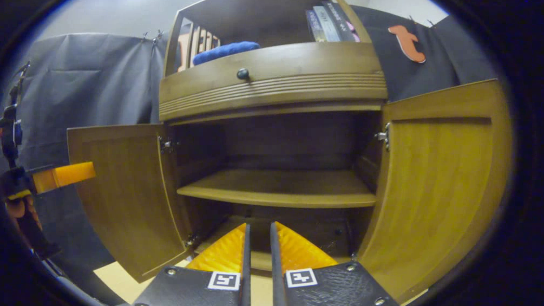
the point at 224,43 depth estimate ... 67.3 cm
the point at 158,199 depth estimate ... 37.8 cm
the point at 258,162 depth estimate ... 66.1 cm
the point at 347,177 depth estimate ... 48.3 cm
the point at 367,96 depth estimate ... 26.6 cm
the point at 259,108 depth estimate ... 33.2 cm
